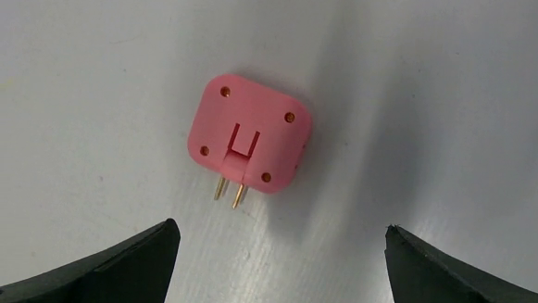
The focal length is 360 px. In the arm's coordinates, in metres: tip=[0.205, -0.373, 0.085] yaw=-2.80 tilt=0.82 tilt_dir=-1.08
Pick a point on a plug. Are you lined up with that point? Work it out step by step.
Plug: at (250, 133)
Spot straight below the gripper: (305, 210)
Gap right in the image ≈ -0.029 m
Gap up in the image ≈ 0.044 m
Image right, in the arm's axes = (cos(yaw), sin(yaw)) = (cos(-2.80), sin(-2.80)) = (-0.942, -0.335)
Image up, in the arm's axes = (-sin(yaw), cos(yaw)) = (0.335, -0.942)
Move = gap right × image right + gap up × image up = -0.029 × (-0.942, -0.335) + 0.044 × (0.335, -0.942) = (0.042, -0.032) m
New position = tip + move = (0.205, -0.373) + (0.042, -0.032) = (0.247, -0.405) m
Length of the move = √(0.042² + (-0.032)²) = 0.053 m
Lined up (within 0.02 m)? 0.053 ≥ 0.02, so no
